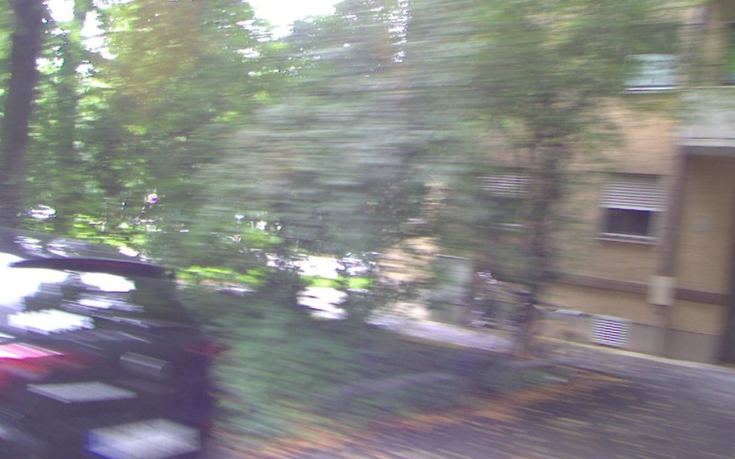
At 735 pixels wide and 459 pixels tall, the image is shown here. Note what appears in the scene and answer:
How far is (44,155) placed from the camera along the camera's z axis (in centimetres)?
968

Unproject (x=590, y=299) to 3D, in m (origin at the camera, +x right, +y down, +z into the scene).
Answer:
(4.38, 1.34, 12.97)

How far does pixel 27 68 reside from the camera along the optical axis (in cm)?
880

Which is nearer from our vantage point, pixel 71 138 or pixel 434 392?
pixel 434 392

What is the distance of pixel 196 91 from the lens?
25.0 ft

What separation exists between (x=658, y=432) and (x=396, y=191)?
11.6 ft

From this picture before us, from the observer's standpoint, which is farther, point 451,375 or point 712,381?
point 712,381

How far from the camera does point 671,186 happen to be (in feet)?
40.8

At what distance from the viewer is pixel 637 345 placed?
40.8ft

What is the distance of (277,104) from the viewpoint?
265 inches

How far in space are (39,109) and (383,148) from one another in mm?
6956

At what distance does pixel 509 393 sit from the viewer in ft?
24.1

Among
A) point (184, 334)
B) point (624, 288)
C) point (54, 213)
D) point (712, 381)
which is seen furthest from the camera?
point (624, 288)

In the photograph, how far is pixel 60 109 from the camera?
10206 millimetres

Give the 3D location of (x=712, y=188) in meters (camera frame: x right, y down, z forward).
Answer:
(6.21, -0.70, 12.08)

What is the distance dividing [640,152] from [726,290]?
3440 mm

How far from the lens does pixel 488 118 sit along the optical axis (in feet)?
13.7

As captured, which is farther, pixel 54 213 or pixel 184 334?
pixel 54 213

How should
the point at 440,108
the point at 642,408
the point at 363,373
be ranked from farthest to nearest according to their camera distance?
the point at 642,408
the point at 363,373
the point at 440,108

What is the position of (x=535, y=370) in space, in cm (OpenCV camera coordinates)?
(210, 170, 816)

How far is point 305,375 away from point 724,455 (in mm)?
3938

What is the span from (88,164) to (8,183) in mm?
1707

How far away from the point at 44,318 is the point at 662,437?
580 centimetres
